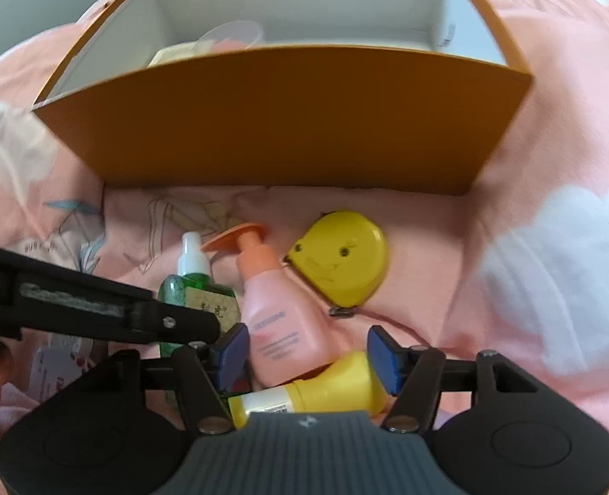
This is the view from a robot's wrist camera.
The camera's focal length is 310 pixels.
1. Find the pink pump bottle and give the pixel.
[284, 306]
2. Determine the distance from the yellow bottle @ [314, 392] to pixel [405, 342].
approx 0.067 meters
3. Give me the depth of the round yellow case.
It's 0.183 meters away.
